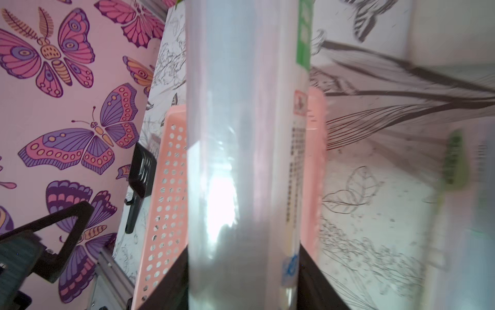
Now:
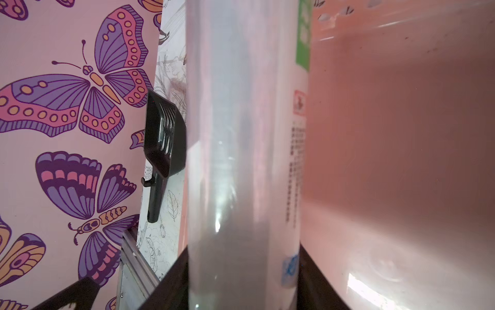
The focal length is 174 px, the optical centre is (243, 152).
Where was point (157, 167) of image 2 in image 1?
[137, 191]
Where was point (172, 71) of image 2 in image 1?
[153, 129]
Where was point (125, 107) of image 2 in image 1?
[116, 148]
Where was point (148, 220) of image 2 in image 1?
[126, 232]
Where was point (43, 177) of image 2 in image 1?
[50, 199]
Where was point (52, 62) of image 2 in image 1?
[72, 121]
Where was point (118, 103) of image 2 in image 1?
[112, 146]
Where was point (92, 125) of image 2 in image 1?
[91, 161]
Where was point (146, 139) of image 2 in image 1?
[131, 171]
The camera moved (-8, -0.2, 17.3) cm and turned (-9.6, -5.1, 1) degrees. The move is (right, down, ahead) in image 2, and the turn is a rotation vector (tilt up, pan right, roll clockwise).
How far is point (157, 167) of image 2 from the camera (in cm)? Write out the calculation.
In image 1: (137, 191)
Lens distortion: small
Corrected for the turn = (137, 191) rotated by (9.6, 5.1, -1) degrees = (160, 162)
Shift in y = 162 - 167 = -5 px, too small to triangulate
Depth by eye ≈ 28.5 cm
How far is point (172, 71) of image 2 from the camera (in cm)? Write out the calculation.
In image 1: (153, 129)
Lens distortion: small, but non-square pixels can throw off triangulation
Depth by eye ≈ 30.6 cm
